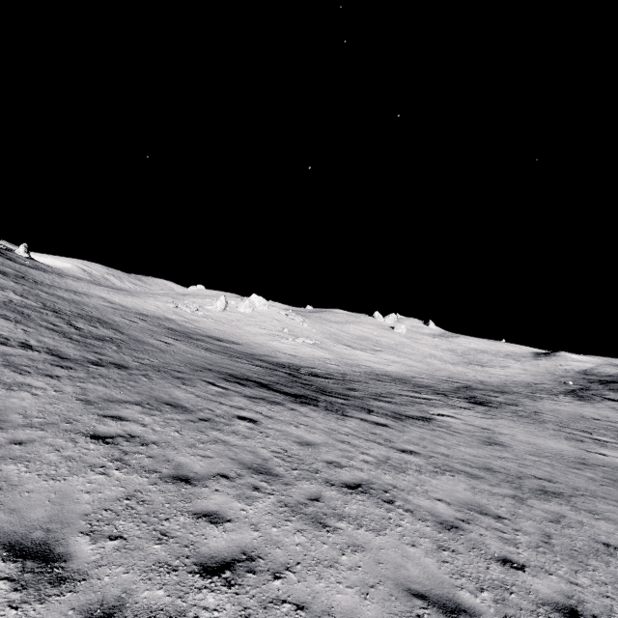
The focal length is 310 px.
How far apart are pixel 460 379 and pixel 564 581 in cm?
4253

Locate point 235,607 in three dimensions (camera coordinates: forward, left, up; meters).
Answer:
(3.80, 0.91, -3.68)

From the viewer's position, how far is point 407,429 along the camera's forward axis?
14.3 metres

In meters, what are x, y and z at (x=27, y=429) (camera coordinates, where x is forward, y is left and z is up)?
(6.29, 5.73, -2.45)

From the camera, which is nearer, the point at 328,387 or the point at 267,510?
the point at 267,510

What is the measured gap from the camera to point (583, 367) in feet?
254

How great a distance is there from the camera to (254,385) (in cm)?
1487

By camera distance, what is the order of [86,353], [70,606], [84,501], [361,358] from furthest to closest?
[361,358] > [86,353] > [84,501] > [70,606]

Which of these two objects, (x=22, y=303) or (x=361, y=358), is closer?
(x=22, y=303)

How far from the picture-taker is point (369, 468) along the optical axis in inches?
347

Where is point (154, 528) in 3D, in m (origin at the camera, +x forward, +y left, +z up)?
(4.69, 2.34, -3.34)

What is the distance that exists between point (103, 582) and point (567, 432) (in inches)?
1089

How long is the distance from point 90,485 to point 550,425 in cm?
2846

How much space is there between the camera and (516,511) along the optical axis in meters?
8.40

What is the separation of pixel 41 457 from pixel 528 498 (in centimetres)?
1258

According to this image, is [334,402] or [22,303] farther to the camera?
[22,303]

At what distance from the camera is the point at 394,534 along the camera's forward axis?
605cm

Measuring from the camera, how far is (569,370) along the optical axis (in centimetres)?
7606

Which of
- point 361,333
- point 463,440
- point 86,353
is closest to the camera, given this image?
point 86,353

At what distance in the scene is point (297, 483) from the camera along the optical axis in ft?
23.1

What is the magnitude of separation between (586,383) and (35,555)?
71.8 meters

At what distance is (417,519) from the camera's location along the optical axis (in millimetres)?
6781

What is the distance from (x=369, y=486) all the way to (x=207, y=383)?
7769 mm
